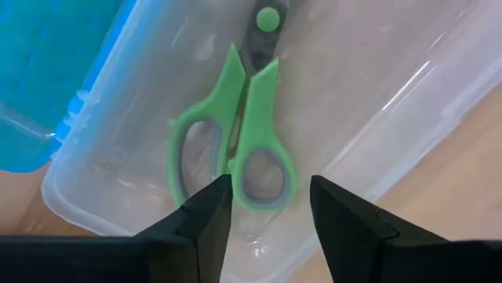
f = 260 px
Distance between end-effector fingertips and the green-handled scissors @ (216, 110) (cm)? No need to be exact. Around 5 centimeters
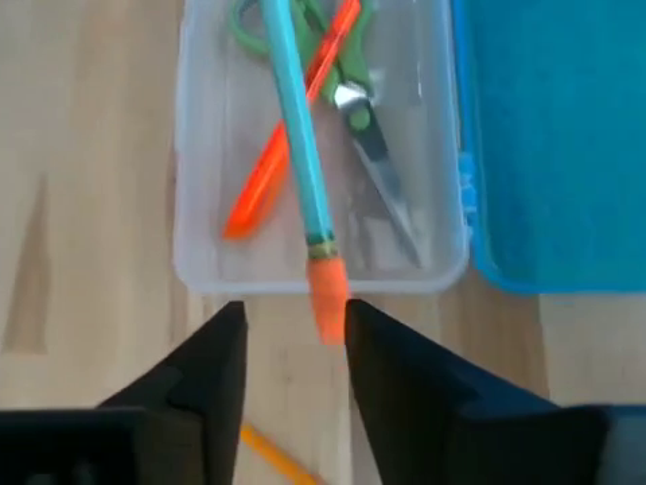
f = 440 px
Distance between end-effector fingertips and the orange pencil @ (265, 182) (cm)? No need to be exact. Around 13 centimeters
